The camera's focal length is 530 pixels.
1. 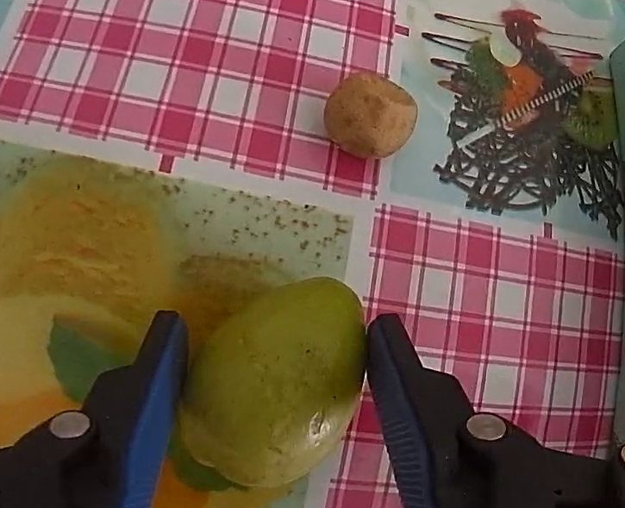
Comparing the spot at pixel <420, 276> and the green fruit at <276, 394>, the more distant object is the spot at pixel <420, 276>.
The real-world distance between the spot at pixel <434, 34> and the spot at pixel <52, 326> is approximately 153 millimetres.
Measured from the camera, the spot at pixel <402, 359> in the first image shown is 104 millimetres away.
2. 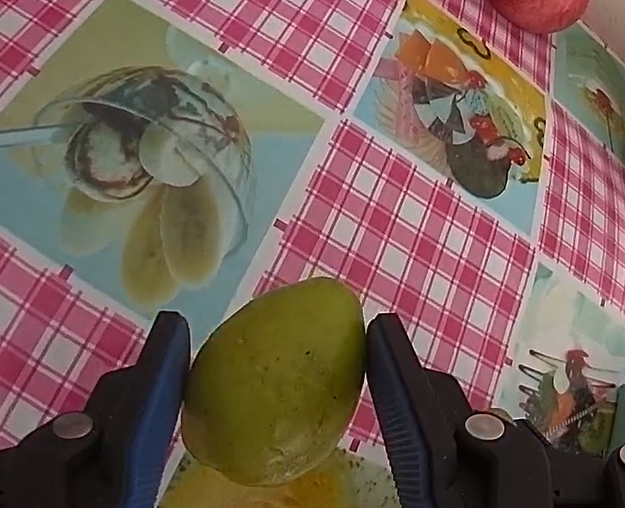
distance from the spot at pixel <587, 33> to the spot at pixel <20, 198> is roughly 435 millimetres
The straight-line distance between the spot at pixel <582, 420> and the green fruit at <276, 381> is 218 millimetres.
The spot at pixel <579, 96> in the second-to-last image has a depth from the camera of 179 millimetres.
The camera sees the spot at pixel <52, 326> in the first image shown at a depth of 129 millimetres.
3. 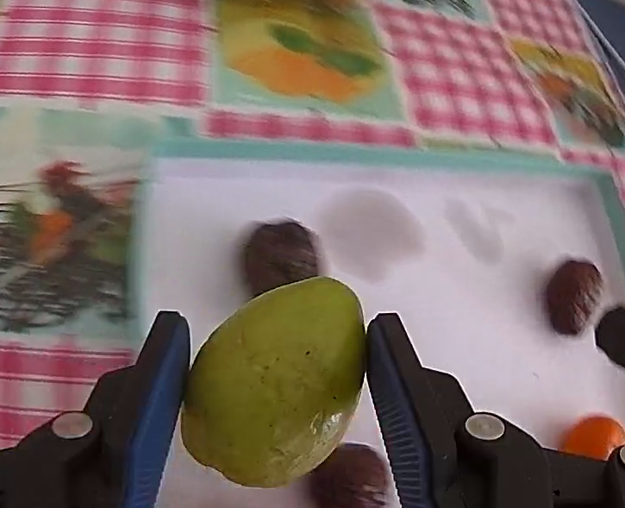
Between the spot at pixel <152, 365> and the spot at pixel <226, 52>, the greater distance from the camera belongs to the spot at pixel <226, 52>.
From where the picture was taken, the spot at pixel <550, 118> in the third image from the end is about 174 millimetres away.
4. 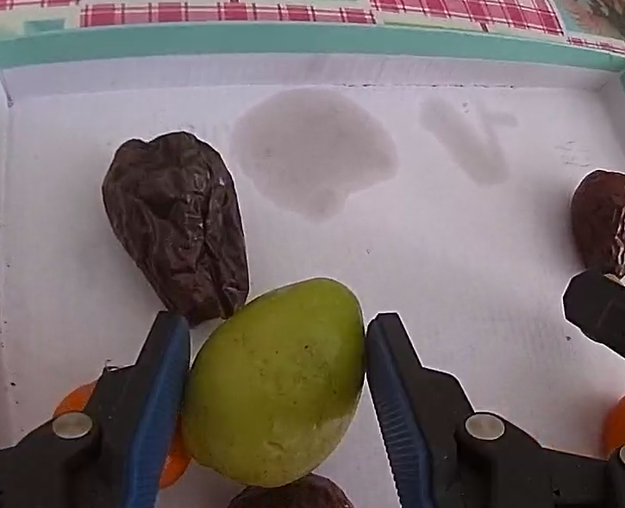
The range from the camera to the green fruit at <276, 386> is 107 millimetres.
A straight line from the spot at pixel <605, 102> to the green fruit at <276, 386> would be 240 millimetres long.
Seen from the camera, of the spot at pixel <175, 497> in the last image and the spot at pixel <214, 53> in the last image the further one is the spot at pixel <214, 53> in the last image.
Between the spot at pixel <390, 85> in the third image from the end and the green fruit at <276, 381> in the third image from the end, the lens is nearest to the green fruit at <276, 381> in the third image from the end.
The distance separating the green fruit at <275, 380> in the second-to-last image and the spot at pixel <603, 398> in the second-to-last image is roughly 262 millimetres.
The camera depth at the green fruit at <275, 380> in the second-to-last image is 108 millimetres.
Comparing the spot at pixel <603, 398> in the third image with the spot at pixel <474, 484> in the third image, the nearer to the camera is the spot at pixel <474, 484> in the third image.
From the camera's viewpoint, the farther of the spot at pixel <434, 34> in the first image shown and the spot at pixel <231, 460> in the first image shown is the spot at pixel <434, 34> in the first image shown.
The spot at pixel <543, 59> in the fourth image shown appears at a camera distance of 214 millimetres.
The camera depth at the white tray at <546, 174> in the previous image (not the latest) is 308 millimetres.
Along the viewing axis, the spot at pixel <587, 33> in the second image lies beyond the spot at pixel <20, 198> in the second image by 213 millimetres.
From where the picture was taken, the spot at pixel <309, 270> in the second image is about 207 millimetres away.
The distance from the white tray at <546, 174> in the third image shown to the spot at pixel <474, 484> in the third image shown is 276 millimetres.
